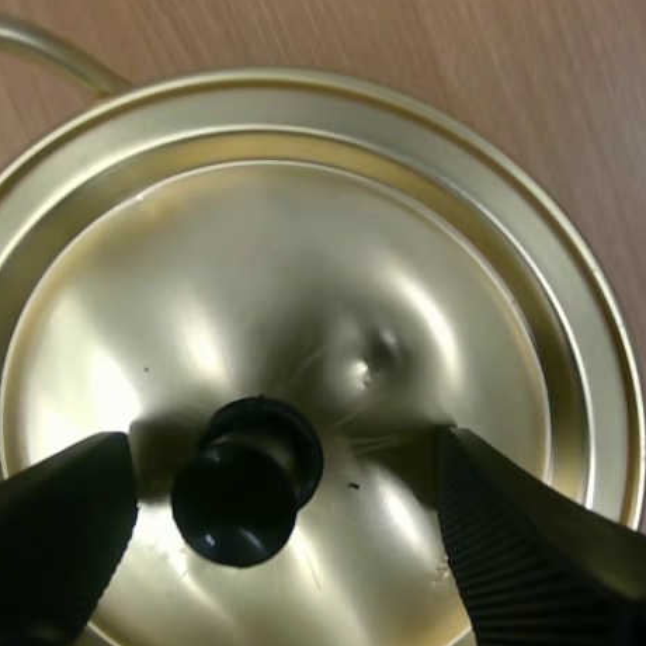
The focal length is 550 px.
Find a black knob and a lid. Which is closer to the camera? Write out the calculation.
Black knob: at (254, 472), depth ≈ 9.8 cm
Lid: at (298, 238), depth ≈ 12.3 cm
Depths: 9.8 < 12.3
Closer to the camera: black knob
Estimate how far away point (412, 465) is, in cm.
12.8
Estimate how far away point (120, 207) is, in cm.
12.5
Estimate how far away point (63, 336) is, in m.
0.13
